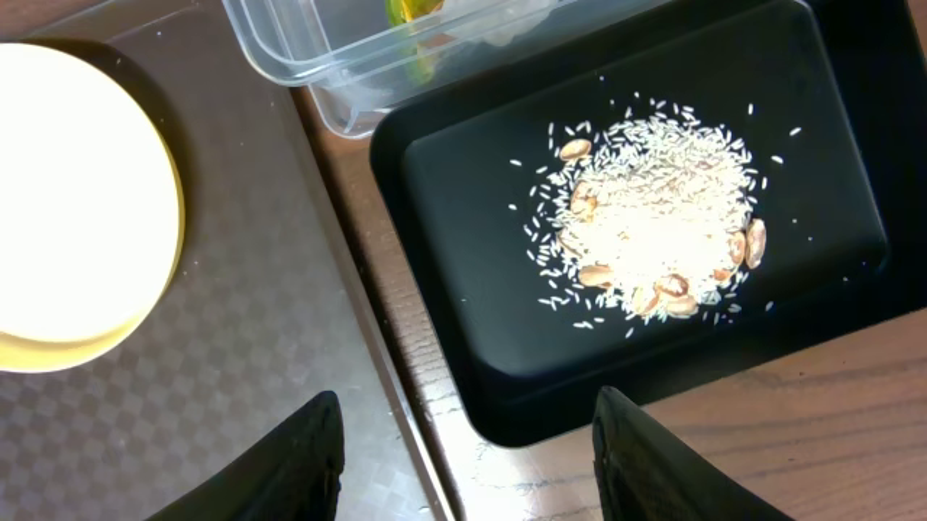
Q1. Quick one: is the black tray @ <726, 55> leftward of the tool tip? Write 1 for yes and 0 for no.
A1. 0

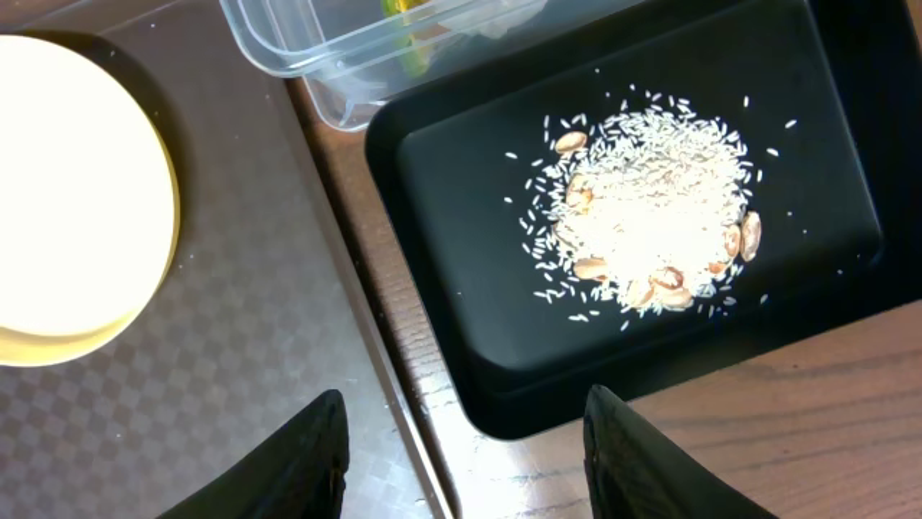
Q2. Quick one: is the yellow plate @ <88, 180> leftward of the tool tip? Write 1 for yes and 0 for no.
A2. 1

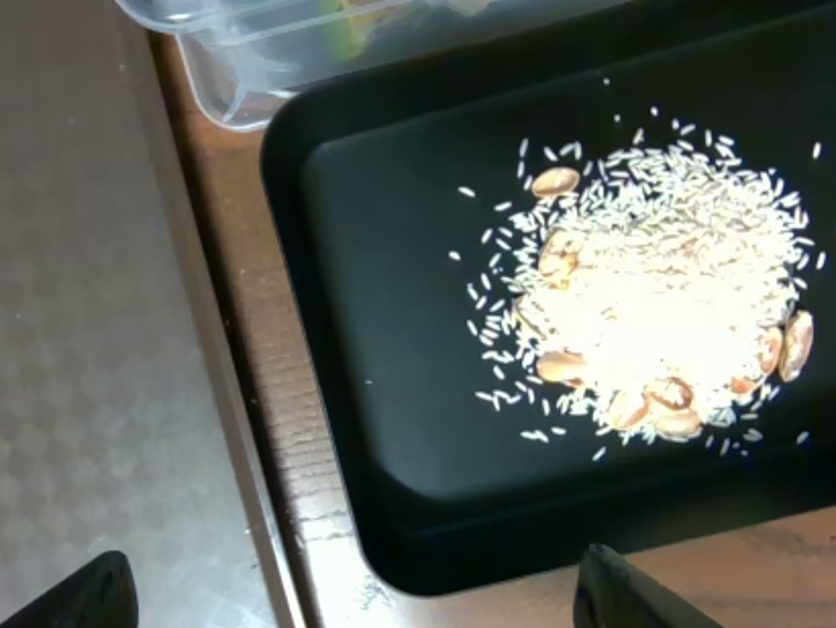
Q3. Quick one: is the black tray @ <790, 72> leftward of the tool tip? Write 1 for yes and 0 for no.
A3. 0

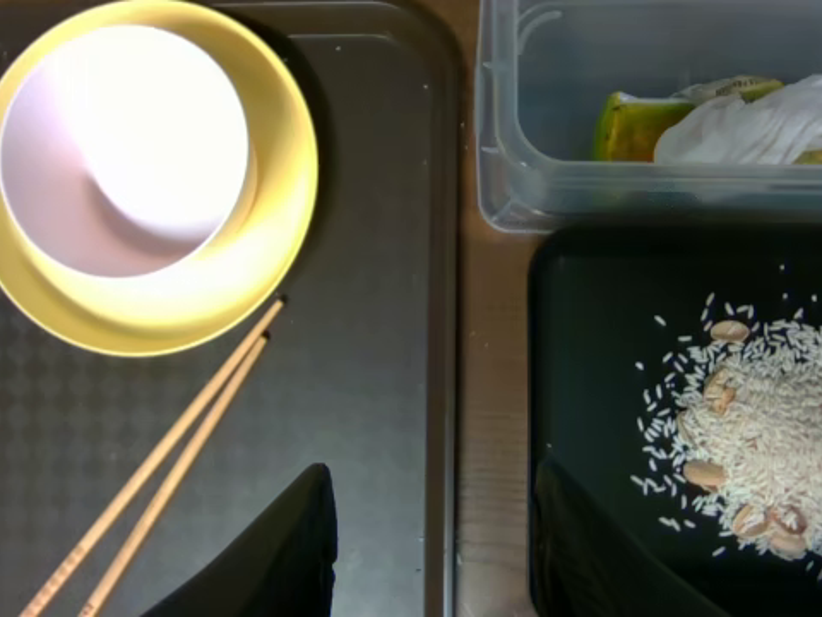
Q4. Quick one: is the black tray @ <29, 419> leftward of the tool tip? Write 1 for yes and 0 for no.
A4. 1

